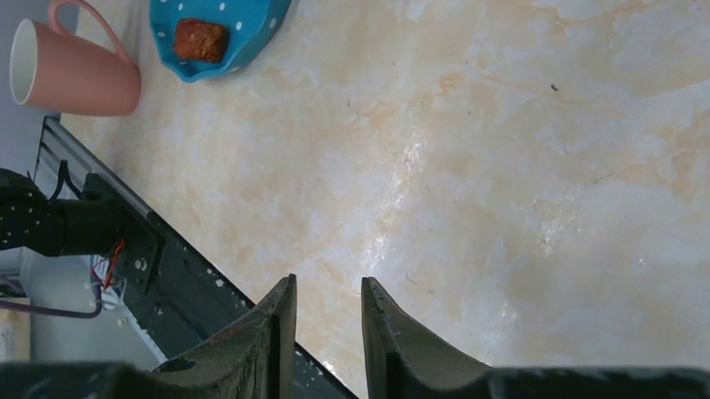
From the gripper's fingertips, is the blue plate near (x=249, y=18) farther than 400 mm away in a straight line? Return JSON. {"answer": false}
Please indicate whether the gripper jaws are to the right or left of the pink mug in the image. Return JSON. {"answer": "right"}
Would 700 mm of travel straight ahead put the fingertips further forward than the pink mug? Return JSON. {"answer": true}
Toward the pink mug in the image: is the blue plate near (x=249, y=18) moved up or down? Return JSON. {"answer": "down"}
